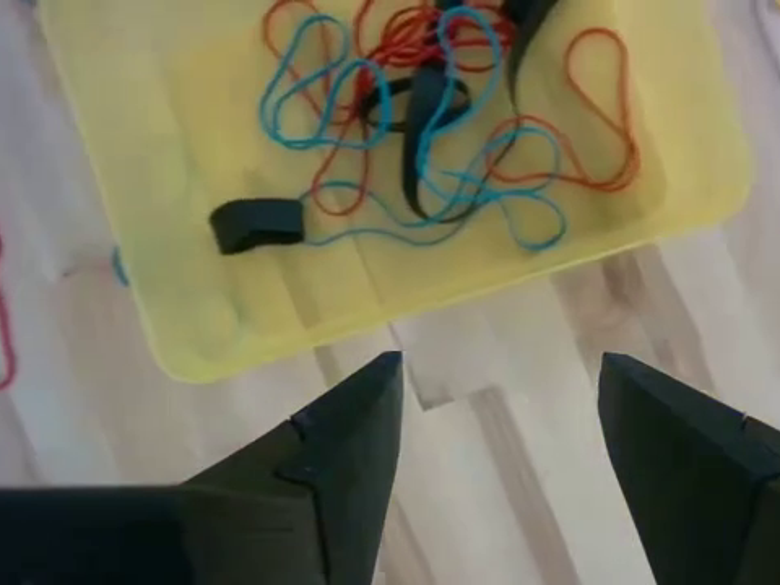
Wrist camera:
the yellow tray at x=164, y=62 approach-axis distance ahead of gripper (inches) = 8
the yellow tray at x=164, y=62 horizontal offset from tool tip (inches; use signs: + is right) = -7
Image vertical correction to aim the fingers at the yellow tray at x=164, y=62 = up
